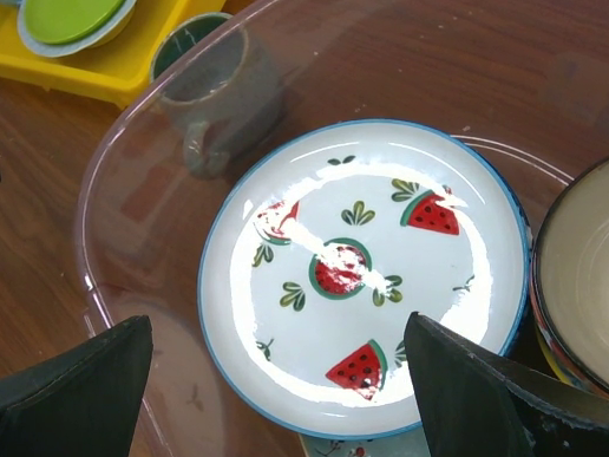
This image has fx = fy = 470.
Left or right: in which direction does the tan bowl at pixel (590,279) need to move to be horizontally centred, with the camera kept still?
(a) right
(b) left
b
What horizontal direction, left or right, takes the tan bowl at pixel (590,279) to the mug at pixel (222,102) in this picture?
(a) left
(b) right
a
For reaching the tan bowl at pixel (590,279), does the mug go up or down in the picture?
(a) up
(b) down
b
